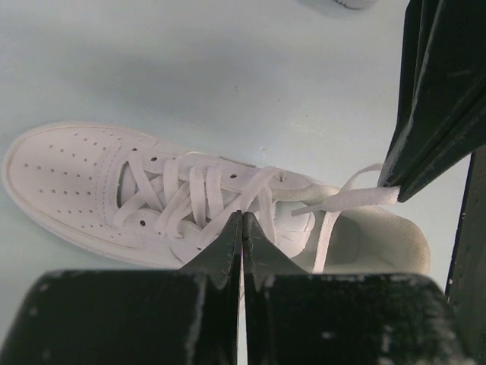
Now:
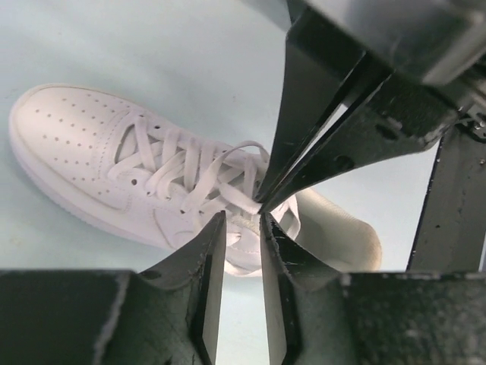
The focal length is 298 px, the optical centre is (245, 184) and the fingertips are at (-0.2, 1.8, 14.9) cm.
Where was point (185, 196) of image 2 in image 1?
[198, 234]
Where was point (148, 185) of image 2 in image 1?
[157, 227]
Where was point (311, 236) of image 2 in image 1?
[347, 234]
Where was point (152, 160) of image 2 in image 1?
[155, 197]
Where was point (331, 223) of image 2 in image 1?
[368, 223]
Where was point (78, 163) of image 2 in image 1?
[82, 212]
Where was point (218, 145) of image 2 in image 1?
[224, 169]
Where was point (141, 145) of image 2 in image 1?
[140, 184]
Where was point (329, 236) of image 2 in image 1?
[368, 235]
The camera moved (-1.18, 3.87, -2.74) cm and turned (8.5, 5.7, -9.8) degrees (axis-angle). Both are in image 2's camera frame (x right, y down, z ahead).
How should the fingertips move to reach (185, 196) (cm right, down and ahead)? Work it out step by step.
Same point in image 1: (198, 234)
Lens distortion: small
With the camera's turn undone = (198, 234) rotated by (-8.5, -5.7, 9.8) degrees = (153, 270)
Shift in y = 270 - 196 = 74 px
Pixels from centre = 270 - 184 = 86 px
Depth = (focal length × move down - pixels from centre × move ahead) / shift = (298 × 3.87 - 86 × (-2.74)) / 74 = (1153.26 - (-235.64)) / 74 = 1388.9 / 74 = 18.8 cm
Right of the camera = (x - centre x) × depth / focal length = (185 - 245) × 18.8 / 298 = -3.8 cm
Down from the camera = (y - centre y) × depth / focal length = (196 - 184) × 18.8 / 298 = 0.8 cm
From the fingertips = (right, down, depth) - fingertips = (-3.8, 0.8, 18.8) - (-0.2, 1.8, 14.9) = (-3.6, -1.0, 3.9) cm
Between the fingers? no
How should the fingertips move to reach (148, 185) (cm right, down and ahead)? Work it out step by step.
Same point in image 1: (157, 227)
Lens distortion: small
With the camera's turn undone = (157, 227) rotated by (-8.5, -5.7, 9.8) degrees = (110, 256)
Shift in y = 256 - 185 = 71 px
Pixels from centre = 256 - 184 = 72 px
Depth = (focal length × move down - pixels from centre × move ahead) / shift = (298 × 3.87 - 72 × (-2.74)) / 71 = (1153.26 - (-197.28)) / 71 = 1350.54 / 71 = 19.0 cm
Right of the camera = (x - centre x) × depth / focal length = (148 - 245) × 19.0 / 298 = -6.2 cm
Down from the camera = (y - centre y) × depth / focal length = (185 - 184) × 19.0 / 298 = 0.1 cm
From the fingertips = (right, down, depth) - fingertips = (-6.2, 0.1, 19.0) - (-0.2, 1.8, 14.9) = (-6.0, -1.7, 4.1) cm
Between the fingers? no
